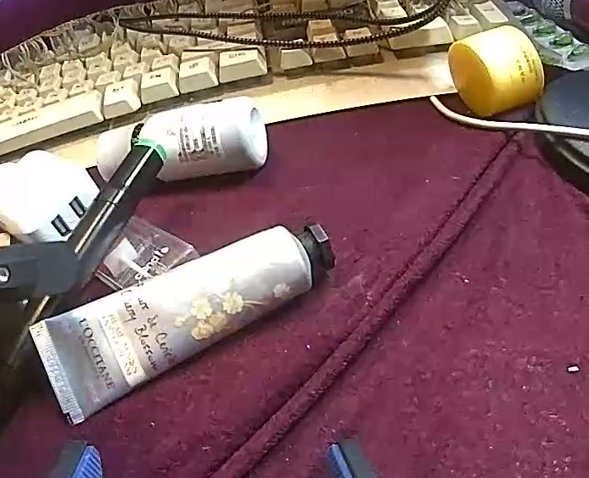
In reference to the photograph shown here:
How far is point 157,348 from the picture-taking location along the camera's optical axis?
0.160 m

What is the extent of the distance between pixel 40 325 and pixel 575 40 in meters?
0.334

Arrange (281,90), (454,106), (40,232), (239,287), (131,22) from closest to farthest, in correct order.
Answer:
(239,287) → (40,232) → (454,106) → (281,90) → (131,22)

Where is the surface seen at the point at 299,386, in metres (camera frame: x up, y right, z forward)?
(-0.044, 0.002, 0.152)

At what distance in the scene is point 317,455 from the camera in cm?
13.4

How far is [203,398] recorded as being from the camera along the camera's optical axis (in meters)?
0.154

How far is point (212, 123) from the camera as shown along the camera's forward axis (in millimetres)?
221

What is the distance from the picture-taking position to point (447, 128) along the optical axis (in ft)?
0.775

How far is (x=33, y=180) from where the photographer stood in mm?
205

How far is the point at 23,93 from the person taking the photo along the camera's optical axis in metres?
0.319

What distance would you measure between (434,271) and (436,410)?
52mm

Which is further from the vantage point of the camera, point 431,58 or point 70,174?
point 431,58

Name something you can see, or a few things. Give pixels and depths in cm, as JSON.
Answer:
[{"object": "maroon tabletop", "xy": [491, 354], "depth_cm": 14.7}]

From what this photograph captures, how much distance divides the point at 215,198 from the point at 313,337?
0.304 ft

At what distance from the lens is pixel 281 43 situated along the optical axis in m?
0.279

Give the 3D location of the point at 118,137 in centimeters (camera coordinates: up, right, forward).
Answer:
(5.0, -8.1, 23.4)

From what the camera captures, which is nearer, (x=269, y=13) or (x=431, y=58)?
(x=431, y=58)
